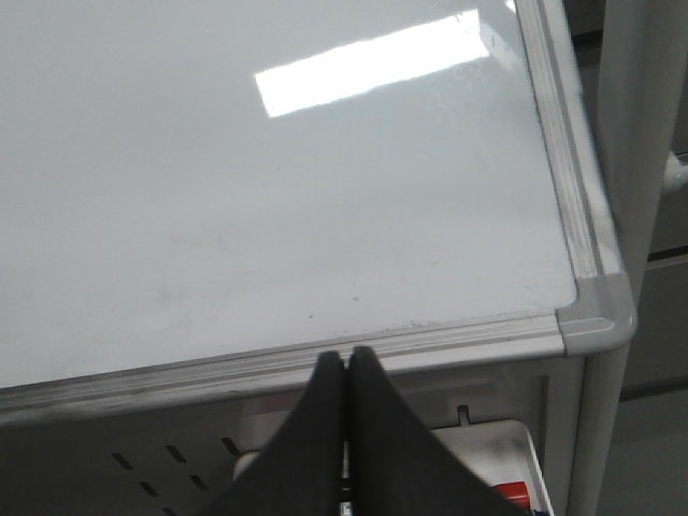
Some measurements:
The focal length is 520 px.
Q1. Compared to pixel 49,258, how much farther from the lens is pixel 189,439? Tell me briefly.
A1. Subtracting the depth of pixel 49,258 from that of pixel 189,439 gives 9.3 cm.

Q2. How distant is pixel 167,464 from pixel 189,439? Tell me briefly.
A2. The vector from pixel 189,439 to pixel 167,464 has a length of 4.2 cm.

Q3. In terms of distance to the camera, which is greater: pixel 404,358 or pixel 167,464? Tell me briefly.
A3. Comparing how far pixel 404,358 and pixel 167,464 are from the camera, the farther is pixel 167,464.

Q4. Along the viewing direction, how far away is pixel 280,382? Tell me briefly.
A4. Along the camera's viewing axis, pixel 280,382 is 23.8 cm out.

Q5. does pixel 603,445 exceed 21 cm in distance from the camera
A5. yes

